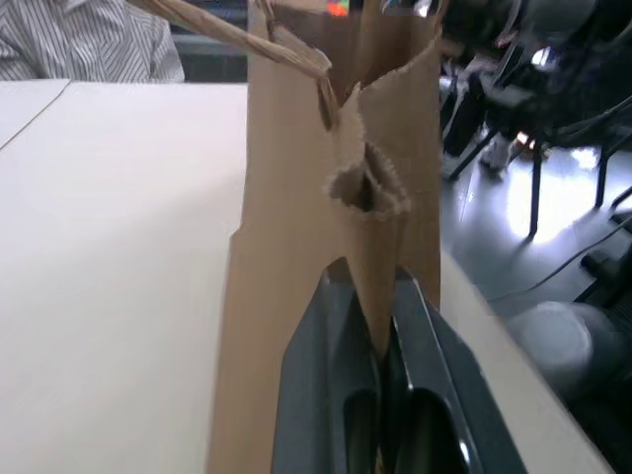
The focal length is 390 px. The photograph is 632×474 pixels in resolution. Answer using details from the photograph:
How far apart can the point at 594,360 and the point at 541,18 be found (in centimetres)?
31.3

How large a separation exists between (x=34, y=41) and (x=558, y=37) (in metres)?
0.944

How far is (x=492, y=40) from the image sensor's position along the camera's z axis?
314mm

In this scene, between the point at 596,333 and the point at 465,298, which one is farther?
the point at 596,333

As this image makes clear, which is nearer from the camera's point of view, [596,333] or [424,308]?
[424,308]

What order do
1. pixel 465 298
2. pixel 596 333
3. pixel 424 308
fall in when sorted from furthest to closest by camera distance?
pixel 596 333, pixel 465 298, pixel 424 308

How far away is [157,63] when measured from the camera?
0.889 metres

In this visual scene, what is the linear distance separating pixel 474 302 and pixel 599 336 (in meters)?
0.201

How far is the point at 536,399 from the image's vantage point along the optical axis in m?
0.216

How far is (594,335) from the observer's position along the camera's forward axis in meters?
0.378

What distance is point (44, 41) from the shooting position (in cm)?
80.2

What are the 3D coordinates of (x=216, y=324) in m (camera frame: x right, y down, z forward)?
(-0.060, 0.052, 0.236)

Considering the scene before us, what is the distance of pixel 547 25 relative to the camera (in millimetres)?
306

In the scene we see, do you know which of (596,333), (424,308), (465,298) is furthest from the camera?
(596,333)

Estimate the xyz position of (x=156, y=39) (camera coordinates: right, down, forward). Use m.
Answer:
(-0.360, -0.451, 0.874)

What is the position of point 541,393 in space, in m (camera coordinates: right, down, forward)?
(0.128, 0.088, 0.219)

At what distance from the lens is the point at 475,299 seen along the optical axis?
0.906ft

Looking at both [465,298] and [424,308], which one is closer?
[424,308]

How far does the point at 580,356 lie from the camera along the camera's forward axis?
378 millimetres

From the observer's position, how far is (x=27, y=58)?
795 millimetres

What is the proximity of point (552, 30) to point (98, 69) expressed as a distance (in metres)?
0.888

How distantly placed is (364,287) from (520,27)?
334 millimetres

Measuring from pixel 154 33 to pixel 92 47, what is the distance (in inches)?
5.37
